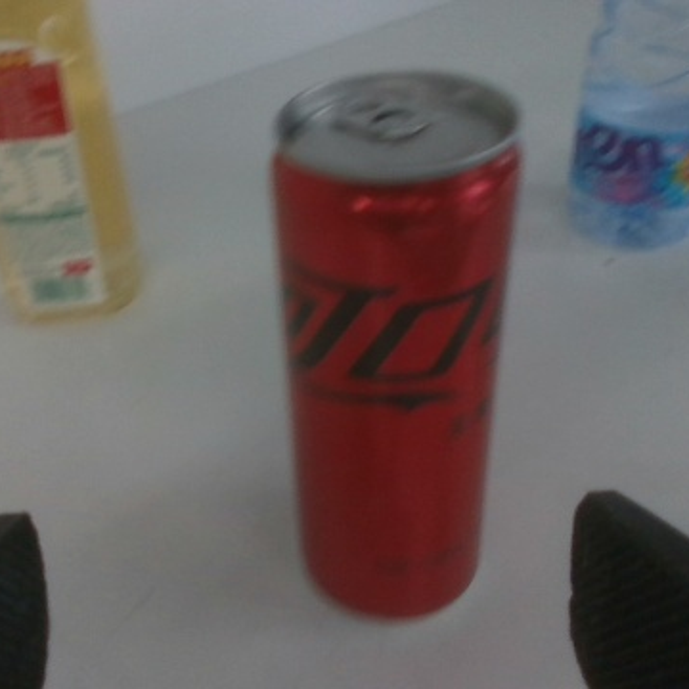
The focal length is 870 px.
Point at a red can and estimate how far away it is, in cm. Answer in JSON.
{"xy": [397, 152], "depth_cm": 17.7}
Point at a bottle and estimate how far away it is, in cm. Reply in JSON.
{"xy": [665, 56], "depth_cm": 35.8}
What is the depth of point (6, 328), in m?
0.406
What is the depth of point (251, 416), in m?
0.338
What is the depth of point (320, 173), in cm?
17.4
